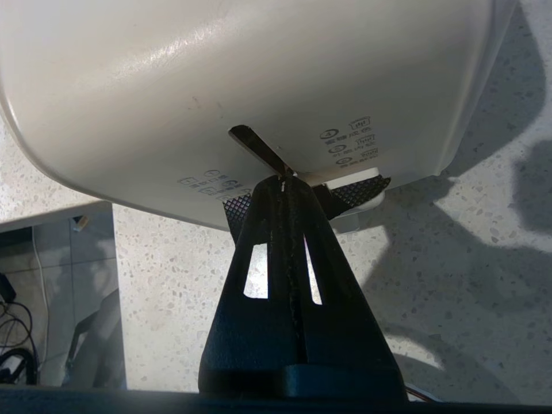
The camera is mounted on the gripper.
The textured lever at (360,192) sits 15.4 cm from the camera.
Pixel (8,356) sits 135.5 cm from the camera.
Pixel (25,23) sits 8.5 cm from the camera.
Pixel (537,344) sits 19.6 cm from the camera.
Pixel (27,52) sits 8.5 cm from the camera.
